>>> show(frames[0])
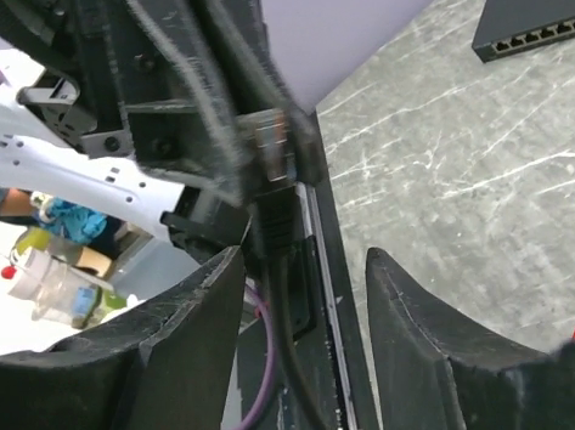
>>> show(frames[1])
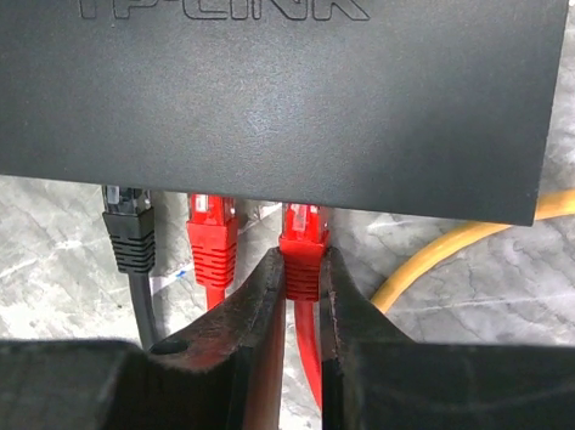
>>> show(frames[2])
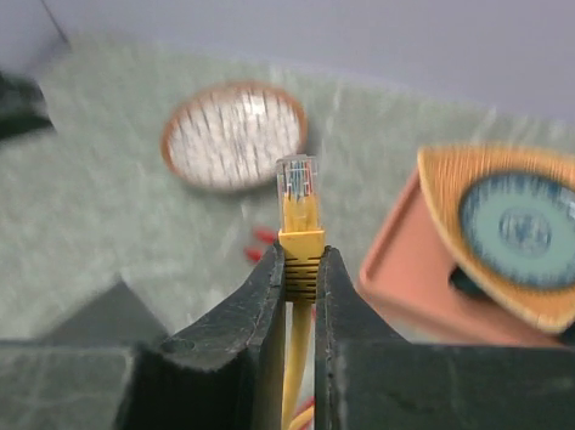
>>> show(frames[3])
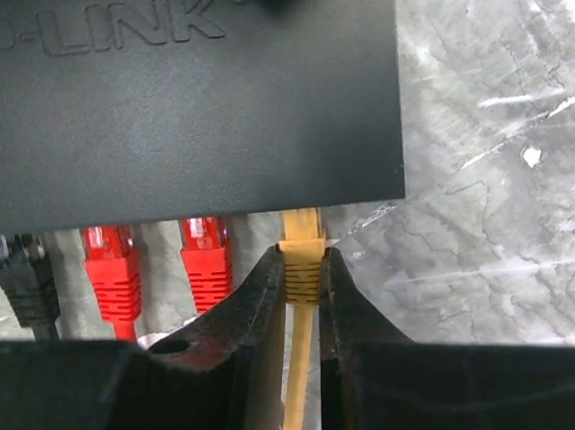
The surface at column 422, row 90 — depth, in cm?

13.7 cm

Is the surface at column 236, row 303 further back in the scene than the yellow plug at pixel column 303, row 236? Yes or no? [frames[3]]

no

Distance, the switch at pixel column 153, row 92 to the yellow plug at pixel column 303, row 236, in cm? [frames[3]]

5.5 cm

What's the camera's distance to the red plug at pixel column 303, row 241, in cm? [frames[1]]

13.5 cm

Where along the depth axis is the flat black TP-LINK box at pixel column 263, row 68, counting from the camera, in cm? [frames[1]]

11.2 cm

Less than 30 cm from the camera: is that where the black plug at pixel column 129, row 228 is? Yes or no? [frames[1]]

yes

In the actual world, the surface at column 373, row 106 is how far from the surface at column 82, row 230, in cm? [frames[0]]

64.9 cm

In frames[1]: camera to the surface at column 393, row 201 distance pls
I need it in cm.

11.6 cm

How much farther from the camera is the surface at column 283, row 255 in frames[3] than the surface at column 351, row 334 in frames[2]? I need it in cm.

5.2 cm

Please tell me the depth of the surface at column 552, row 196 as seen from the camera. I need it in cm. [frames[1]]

12.4 cm

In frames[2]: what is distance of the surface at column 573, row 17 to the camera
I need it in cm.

53.7 cm

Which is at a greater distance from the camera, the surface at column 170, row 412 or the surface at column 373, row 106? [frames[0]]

the surface at column 373, row 106

